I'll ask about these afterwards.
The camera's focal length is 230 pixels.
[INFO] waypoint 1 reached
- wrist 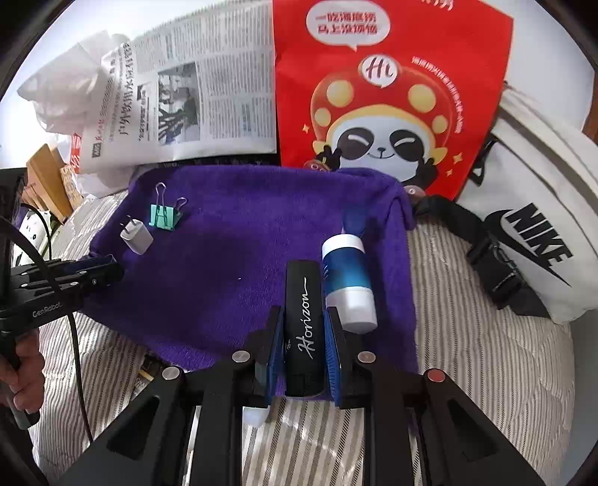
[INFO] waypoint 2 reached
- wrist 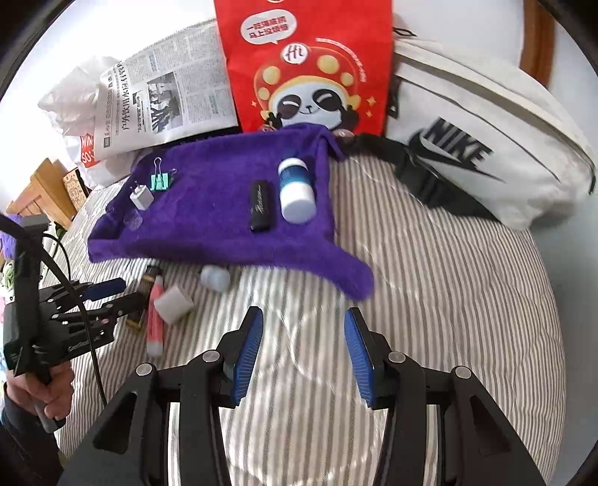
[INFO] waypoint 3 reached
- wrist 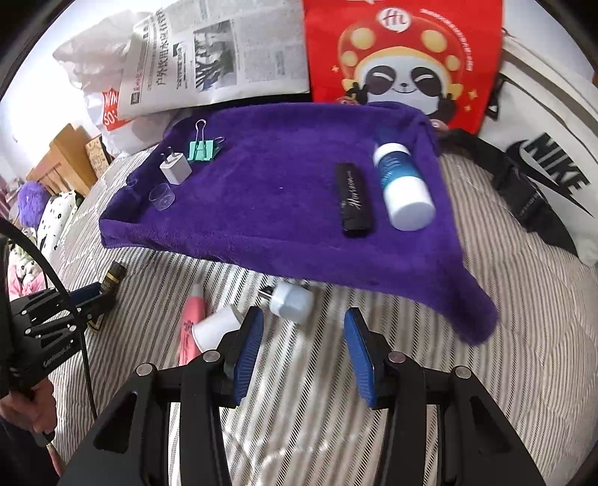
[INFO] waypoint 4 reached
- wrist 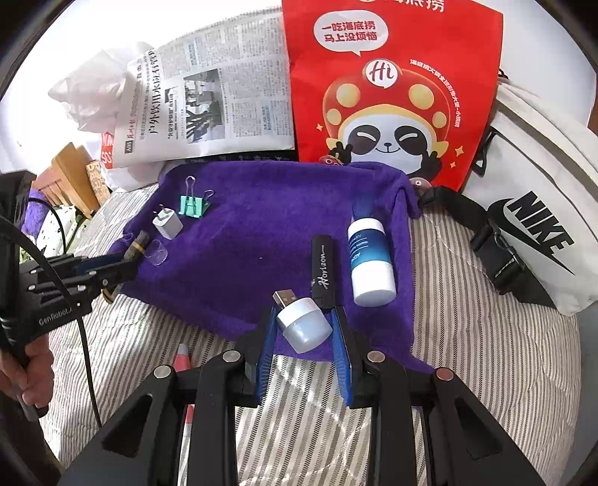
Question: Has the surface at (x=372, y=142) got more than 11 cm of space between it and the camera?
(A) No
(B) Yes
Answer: B

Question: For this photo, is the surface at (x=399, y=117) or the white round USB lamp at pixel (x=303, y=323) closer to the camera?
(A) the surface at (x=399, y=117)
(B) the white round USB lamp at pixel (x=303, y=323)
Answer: B

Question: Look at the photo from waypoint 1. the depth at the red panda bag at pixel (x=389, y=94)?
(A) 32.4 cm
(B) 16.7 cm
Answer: B

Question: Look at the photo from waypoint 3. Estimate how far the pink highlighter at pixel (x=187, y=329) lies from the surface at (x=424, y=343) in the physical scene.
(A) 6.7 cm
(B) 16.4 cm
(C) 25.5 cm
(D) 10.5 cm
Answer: B

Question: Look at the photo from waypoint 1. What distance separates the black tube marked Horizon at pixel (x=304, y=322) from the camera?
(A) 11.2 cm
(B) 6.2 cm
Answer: A

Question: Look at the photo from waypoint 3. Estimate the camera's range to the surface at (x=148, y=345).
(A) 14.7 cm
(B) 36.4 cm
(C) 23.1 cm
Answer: A

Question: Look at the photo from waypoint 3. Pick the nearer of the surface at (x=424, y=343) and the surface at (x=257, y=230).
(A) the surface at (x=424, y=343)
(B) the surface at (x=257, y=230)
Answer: A

